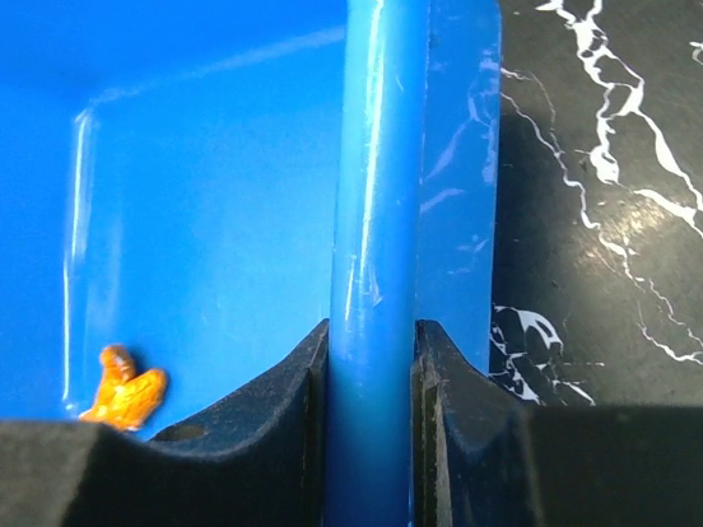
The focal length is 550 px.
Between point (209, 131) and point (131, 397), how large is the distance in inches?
6.37

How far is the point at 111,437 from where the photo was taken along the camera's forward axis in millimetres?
40

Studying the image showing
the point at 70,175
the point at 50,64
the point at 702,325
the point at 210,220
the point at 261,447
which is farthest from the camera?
the point at 70,175

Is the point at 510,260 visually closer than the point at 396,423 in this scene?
No

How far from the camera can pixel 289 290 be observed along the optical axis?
0.284m

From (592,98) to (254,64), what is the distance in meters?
0.179

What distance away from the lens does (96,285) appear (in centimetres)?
38.0

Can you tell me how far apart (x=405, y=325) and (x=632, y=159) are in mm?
203

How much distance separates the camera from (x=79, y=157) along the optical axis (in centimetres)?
39.3

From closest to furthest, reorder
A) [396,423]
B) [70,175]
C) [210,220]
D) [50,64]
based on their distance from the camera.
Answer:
[396,423] → [210,220] → [50,64] → [70,175]

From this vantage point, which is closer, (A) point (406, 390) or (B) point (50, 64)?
(A) point (406, 390)

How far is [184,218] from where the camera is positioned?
13.07 inches

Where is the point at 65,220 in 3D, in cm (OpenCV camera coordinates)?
(-19.1, -2.9, 39.0)

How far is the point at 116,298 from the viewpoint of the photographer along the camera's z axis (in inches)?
14.47

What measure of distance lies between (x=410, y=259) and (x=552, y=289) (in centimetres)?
18.1

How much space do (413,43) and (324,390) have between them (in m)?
0.075

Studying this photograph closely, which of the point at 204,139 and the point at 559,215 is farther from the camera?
the point at 204,139

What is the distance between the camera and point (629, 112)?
0.262m

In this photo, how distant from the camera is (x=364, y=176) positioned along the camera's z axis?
0.114 m

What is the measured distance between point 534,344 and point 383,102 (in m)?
0.196

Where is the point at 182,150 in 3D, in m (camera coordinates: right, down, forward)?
(-0.098, -0.066, 0.333)

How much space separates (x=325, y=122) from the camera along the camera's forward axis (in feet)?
0.899

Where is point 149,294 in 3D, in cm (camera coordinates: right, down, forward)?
(-12.2, 1.9, 34.8)
